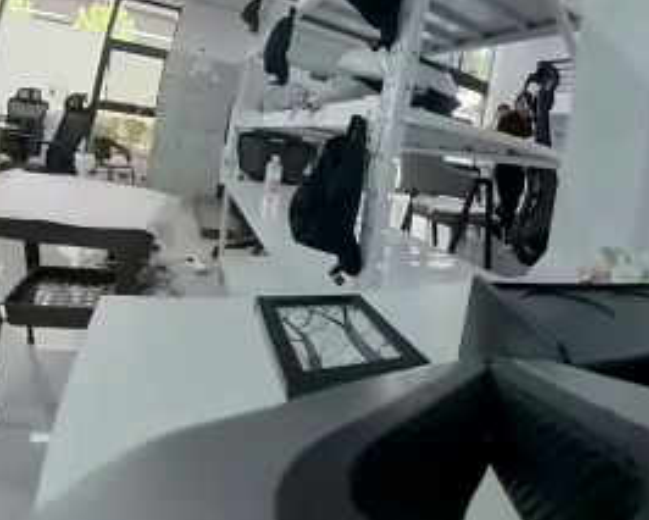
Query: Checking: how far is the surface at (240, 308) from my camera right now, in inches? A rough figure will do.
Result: roughly 16 in
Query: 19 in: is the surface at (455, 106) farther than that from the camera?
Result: yes
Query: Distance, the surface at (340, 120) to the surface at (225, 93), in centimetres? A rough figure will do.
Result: roughly 494 cm
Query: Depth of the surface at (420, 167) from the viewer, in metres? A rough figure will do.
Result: roughly 1.64 m
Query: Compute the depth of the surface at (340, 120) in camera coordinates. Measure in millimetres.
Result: roughly 755 mm
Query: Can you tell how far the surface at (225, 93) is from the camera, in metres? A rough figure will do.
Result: roughly 5.06 m
